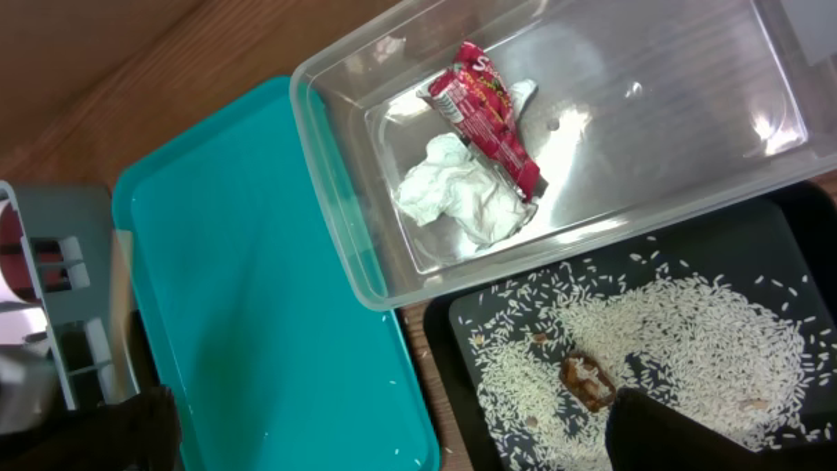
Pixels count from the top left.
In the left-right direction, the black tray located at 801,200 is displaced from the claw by 266 mm to the right.
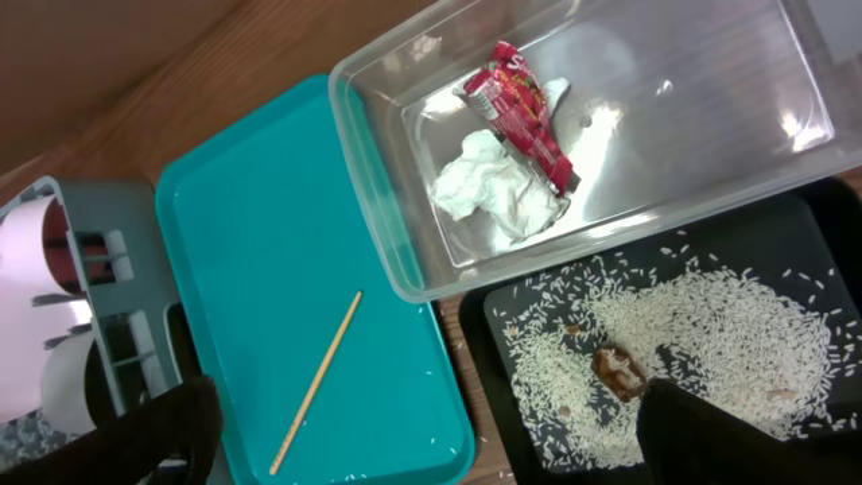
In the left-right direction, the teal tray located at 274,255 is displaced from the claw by 169 mm to the left.
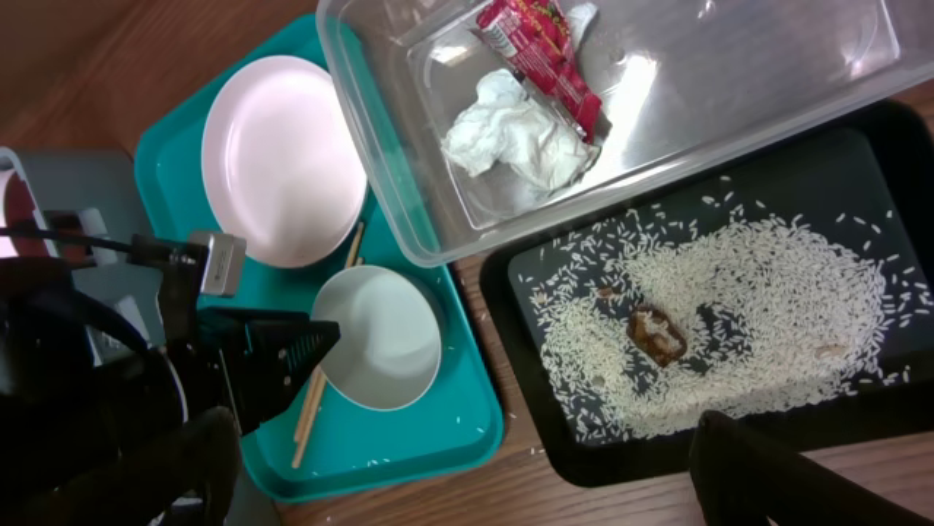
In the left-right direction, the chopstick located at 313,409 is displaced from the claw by 151 mm to the left.
